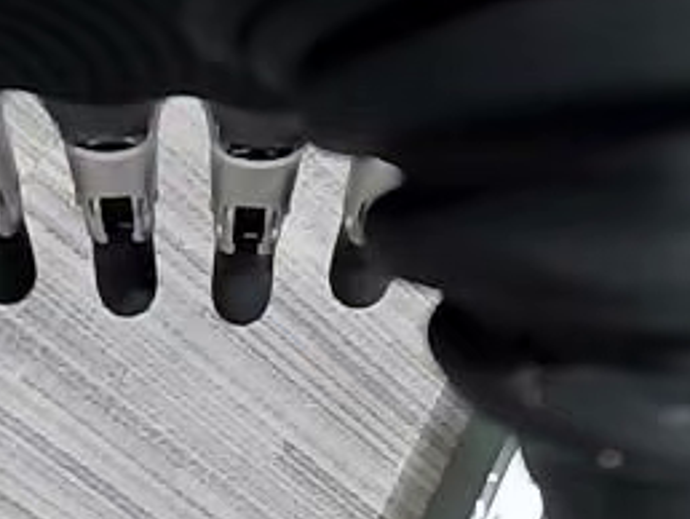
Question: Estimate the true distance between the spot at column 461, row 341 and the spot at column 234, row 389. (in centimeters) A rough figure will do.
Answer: 61 cm

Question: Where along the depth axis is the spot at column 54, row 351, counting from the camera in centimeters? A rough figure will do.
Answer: 59 cm

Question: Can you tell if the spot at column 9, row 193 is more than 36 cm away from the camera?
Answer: no

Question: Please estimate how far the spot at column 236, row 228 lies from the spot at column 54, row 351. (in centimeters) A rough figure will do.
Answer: 46 cm

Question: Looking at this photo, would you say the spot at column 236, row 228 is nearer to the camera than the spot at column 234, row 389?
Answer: yes

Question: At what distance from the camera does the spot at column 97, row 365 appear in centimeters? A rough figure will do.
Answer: 60 cm

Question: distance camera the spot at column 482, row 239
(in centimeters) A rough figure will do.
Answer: 6 cm

